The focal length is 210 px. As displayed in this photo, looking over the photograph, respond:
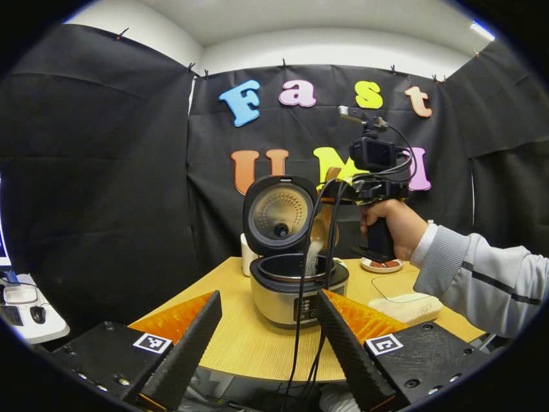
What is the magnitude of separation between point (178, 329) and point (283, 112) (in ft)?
3.858

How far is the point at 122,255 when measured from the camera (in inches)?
26.43

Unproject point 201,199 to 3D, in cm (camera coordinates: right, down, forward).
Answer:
(-40.7, -4.0, 108.8)

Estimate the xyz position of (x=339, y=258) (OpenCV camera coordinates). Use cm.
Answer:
(35.5, 32.2, 104.1)

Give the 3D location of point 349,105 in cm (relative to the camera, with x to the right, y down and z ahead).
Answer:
(43.0, -65.2, 98.8)

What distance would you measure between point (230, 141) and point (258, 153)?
185mm

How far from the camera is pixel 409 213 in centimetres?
25.1

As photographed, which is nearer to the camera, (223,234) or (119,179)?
(119,179)

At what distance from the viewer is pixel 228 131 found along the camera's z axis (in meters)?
1.072

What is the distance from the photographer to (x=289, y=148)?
41.23 inches

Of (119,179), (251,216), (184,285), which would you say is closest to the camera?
(251,216)

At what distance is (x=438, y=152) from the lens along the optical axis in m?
0.892

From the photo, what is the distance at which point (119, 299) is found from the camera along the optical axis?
0.596 metres

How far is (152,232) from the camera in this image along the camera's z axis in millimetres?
837

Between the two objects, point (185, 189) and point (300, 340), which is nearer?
point (300, 340)

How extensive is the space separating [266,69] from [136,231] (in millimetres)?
1286

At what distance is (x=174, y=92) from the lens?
0.911m

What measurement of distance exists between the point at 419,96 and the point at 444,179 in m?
0.634

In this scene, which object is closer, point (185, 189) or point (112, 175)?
point (112, 175)

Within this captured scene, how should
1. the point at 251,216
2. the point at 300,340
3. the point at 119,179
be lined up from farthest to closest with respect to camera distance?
the point at 119,179
the point at 251,216
the point at 300,340

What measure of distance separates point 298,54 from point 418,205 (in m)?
1.388

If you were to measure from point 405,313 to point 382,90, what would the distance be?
1316 millimetres

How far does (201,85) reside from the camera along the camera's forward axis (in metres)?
1.073
